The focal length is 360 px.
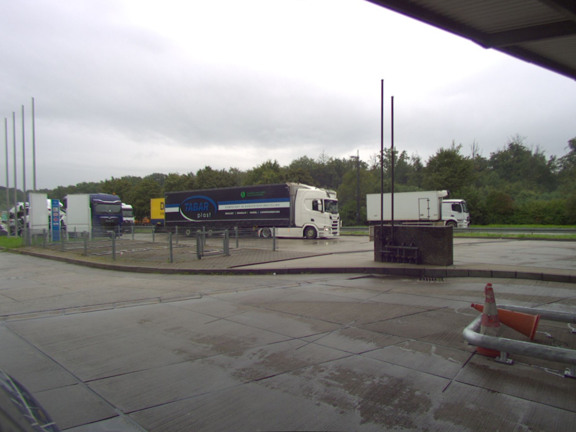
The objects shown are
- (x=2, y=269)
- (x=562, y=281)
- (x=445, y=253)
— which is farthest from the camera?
(x=2, y=269)

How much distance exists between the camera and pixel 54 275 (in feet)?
34.0

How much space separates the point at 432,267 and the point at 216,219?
22848 mm

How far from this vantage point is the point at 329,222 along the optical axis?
25.6 metres

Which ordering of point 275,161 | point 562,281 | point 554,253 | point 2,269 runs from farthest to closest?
point 275,161, point 554,253, point 2,269, point 562,281

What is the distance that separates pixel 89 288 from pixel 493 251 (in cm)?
1488

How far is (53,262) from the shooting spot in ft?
46.2

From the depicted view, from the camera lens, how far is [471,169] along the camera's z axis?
137 feet

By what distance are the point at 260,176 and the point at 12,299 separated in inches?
1951

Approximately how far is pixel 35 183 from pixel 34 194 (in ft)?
17.8

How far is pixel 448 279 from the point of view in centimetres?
863

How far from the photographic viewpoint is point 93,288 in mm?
8432

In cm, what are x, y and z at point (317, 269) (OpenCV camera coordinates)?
(79, 137, 952)

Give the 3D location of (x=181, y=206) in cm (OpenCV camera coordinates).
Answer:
(-939, -79, 3216)

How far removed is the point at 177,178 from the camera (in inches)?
2560

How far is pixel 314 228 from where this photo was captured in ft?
83.0

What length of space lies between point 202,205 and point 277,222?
769 centimetres

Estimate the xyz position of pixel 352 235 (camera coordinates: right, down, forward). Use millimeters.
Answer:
(5435, 1589, 29797)

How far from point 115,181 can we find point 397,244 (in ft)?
259

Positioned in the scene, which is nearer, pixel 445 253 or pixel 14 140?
pixel 445 253

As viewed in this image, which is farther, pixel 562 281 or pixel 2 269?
pixel 2 269

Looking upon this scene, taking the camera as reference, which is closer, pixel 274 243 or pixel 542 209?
pixel 274 243

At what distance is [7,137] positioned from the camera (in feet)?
102
